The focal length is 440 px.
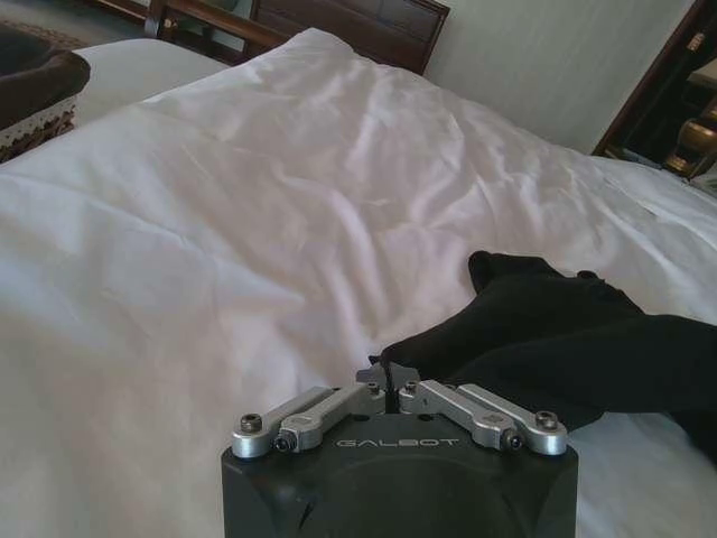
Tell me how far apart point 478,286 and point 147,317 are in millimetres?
293

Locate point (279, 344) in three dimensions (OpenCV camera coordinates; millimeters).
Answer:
(-52, 44, 279)

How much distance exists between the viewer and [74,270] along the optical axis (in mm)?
246

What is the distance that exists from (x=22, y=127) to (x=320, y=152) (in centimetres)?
32.3

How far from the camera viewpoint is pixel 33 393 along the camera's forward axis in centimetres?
18.9

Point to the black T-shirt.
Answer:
[560, 336]

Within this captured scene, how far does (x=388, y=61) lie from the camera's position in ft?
9.182

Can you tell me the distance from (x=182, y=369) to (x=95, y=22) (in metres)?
3.234

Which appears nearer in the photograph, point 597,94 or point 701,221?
point 701,221

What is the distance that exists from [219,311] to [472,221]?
386 millimetres

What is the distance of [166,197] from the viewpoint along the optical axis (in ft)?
1.057

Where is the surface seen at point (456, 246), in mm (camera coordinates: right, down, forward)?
(104, -32, 482)

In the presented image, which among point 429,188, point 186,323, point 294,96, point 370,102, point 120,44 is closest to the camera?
point 186,323

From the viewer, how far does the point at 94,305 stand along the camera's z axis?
238 mm

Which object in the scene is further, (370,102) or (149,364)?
(370,102)

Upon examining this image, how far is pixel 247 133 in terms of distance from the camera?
50.6 centimetres

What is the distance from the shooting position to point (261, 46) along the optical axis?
148.3 cm

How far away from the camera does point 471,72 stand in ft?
10.608
